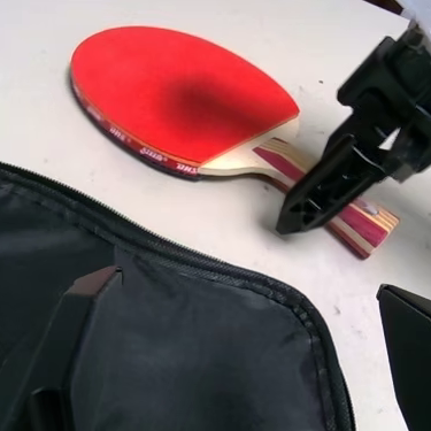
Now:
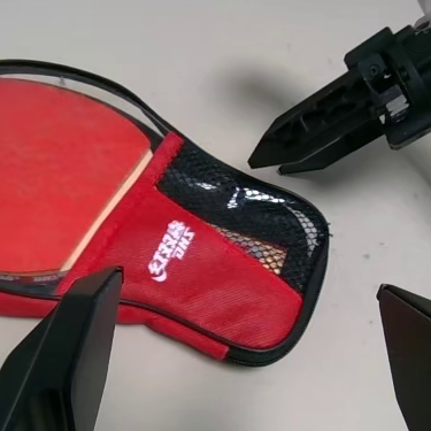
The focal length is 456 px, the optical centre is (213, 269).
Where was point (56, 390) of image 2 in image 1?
on the gripper
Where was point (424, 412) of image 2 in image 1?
on the gripper
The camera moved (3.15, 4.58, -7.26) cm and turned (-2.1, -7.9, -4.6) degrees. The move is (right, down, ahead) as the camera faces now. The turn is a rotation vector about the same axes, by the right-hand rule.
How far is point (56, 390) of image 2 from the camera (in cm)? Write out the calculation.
Same point in image 1: it moves with the camera, so can't triangulate
Depth by eye: about 7.8 cm
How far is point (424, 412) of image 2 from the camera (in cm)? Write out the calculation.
Same point in image 1: it moves with the camera, so can't triangulate
Depth by eye: about 10.0 cm
